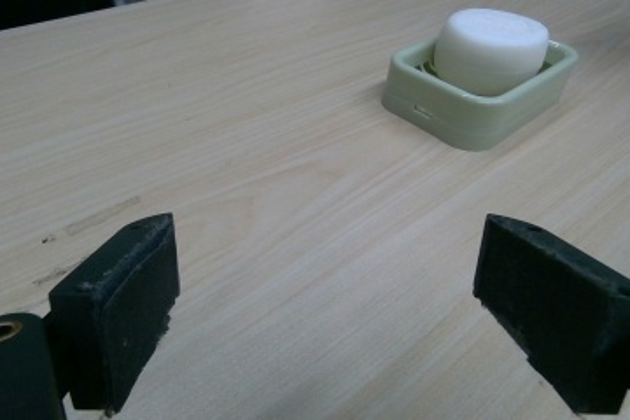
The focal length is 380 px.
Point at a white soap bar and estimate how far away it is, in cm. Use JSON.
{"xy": [494, 41], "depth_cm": 23.2}
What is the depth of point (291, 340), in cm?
15.8
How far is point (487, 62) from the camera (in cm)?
23.5
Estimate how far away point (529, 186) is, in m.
0.222
